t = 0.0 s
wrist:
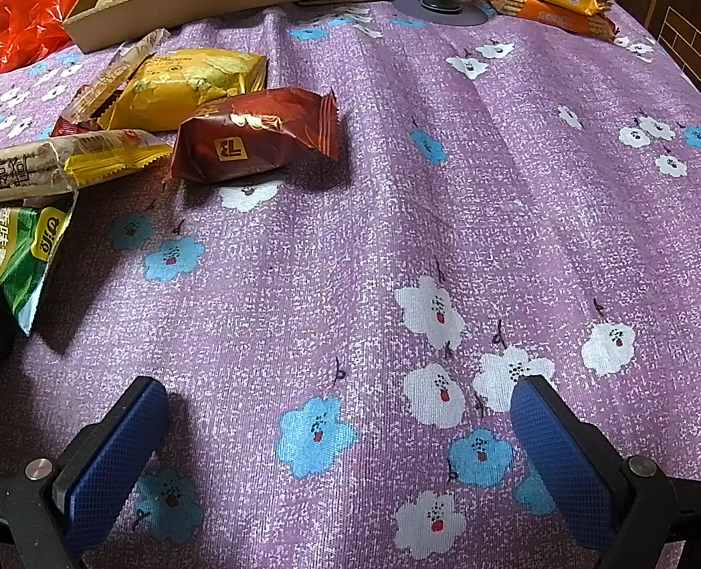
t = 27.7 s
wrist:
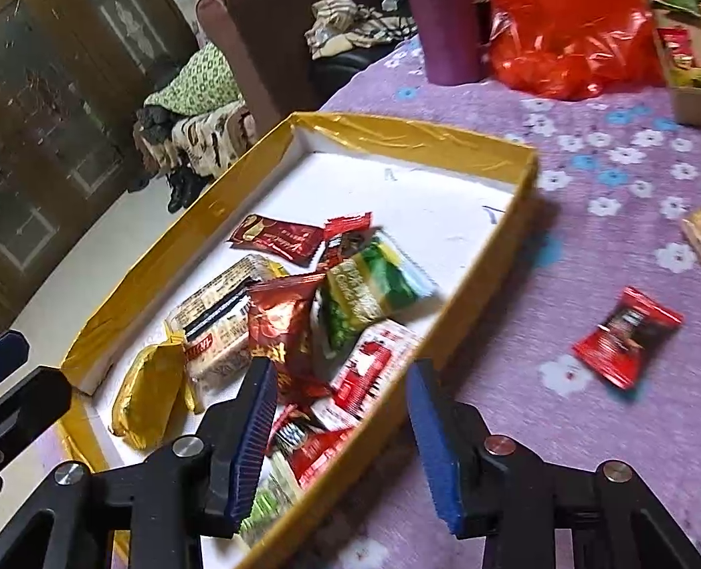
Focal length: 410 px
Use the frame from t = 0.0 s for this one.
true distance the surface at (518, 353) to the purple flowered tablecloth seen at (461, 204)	6.4 cm
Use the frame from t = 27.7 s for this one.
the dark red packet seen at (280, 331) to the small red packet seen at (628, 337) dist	17.1 cm
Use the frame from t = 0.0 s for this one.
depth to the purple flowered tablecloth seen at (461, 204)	15.6 cm
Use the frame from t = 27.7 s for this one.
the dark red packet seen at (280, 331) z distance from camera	20.6 cm
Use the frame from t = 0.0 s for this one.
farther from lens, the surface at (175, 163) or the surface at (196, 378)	The surface at (175, 163)
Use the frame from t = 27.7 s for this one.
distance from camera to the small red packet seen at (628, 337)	16.0 cm
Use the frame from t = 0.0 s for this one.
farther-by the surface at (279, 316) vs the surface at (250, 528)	3.6 cm
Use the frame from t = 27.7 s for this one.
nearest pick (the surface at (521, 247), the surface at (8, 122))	The surface at (521, 247)
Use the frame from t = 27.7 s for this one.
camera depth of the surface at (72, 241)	253.5 cm
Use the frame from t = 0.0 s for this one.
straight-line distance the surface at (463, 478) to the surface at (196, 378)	8.1 cm
